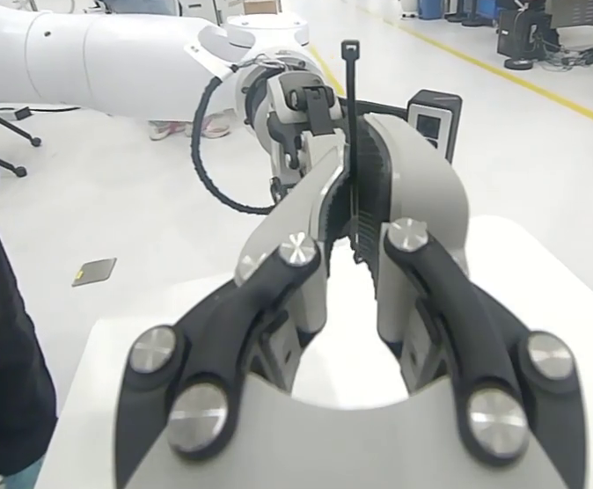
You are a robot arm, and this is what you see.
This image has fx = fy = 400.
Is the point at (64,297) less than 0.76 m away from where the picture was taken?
nope
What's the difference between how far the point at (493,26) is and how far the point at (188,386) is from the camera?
Around 3.9 m deeper.
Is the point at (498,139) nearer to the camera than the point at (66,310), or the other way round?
That would be the point at (66,310).
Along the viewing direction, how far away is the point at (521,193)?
1.7 m, roughly.
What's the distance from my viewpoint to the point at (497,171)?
About 1.8 m.
